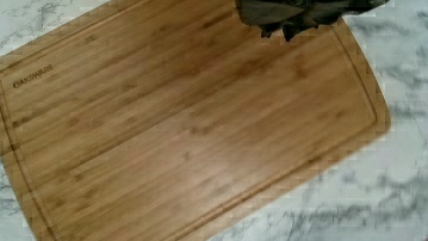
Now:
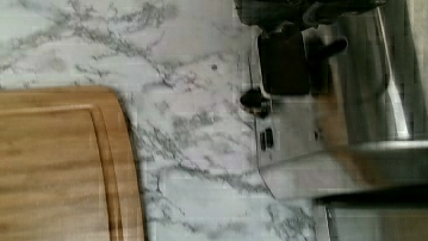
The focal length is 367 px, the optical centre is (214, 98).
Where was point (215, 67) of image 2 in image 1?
out of view
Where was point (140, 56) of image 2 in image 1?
out of view
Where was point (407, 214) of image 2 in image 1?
out of view
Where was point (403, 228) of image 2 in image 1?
out of view
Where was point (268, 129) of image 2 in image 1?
out of view
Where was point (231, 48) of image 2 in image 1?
out of view
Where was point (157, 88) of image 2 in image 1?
out of view
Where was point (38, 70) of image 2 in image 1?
out of view
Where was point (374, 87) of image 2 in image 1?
out of view
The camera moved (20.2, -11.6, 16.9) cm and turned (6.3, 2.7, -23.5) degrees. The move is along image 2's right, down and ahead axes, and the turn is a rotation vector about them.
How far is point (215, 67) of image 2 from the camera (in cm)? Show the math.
In image 1: out of view, so can't triangulate
Estimated depth: about 35.9 cm
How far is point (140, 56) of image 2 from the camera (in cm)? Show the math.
In image 1: out of view, so can't triangulate
Estimated depth: about 35.1 cm
